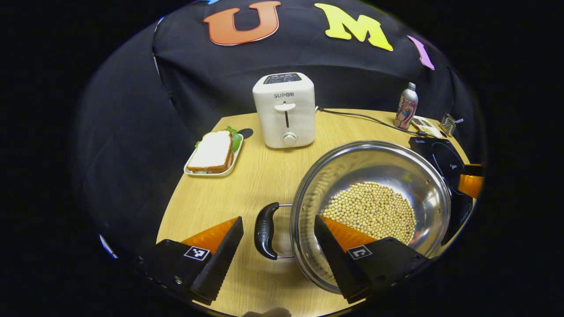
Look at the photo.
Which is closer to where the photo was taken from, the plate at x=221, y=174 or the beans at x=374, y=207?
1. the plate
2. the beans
2.
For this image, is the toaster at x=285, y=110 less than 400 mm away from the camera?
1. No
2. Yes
2.
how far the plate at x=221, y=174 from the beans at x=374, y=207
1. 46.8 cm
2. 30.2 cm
2.
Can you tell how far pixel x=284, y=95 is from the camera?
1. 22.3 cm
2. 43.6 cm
1.
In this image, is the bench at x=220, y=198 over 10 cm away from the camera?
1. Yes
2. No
1.
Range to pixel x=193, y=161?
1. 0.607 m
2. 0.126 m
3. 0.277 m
3.
